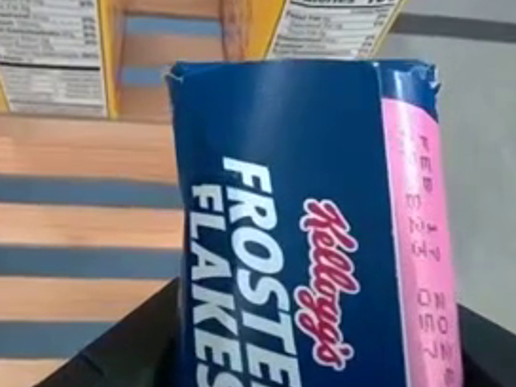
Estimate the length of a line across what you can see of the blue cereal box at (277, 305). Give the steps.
True size ≈ 3.4 cm
Endpoints: (181, 305), (454, 305)
Size in pixels = 454 - 181 = 273 px
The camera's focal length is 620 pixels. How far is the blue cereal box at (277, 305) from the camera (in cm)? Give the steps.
Depth = focal length × true size / size in pixels = 620 × 3.4 / 273 = 7.7 cm
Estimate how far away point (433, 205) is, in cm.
7.9
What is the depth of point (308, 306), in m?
0.07
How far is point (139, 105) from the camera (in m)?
0.24
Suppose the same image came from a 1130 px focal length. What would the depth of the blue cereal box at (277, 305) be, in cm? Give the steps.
Depth = focal length × true size / size in pixels = 1130 × 3.4 / 273 = 14.1 cm
